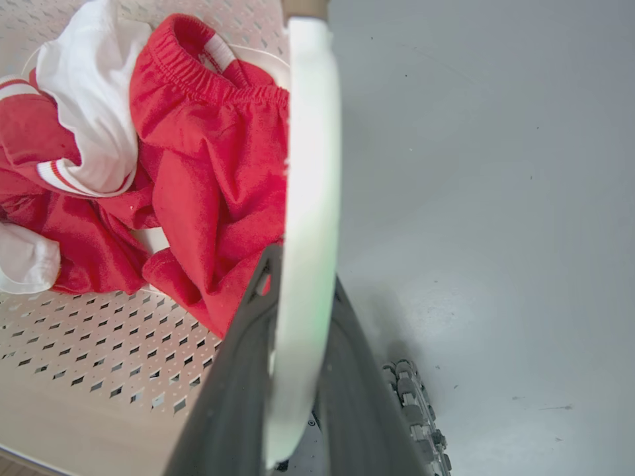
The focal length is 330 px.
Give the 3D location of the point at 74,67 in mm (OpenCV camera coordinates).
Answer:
(-154, -109, 189)

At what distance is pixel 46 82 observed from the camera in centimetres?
18.9

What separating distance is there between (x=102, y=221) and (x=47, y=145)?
68 mm

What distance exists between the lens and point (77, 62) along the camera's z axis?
0.618ft

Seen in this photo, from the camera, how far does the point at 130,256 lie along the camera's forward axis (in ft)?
0.81

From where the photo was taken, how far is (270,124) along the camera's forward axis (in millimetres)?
197

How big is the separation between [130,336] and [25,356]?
0.06 m

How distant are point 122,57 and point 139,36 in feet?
0.08

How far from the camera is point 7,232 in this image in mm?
200

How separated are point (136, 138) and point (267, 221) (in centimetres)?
11.0

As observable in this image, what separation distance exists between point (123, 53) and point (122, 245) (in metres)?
0.14

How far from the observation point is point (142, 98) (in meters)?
0.19

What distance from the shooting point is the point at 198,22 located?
0.21 metres

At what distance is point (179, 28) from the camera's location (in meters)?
0.20

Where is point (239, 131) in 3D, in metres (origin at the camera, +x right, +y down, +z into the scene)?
(-0.047, -0.064, 0.191)

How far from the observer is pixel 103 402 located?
176 mm

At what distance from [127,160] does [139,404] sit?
0.16 meters

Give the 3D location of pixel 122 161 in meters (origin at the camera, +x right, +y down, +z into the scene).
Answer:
(-0.132, -0.052, 0.207)
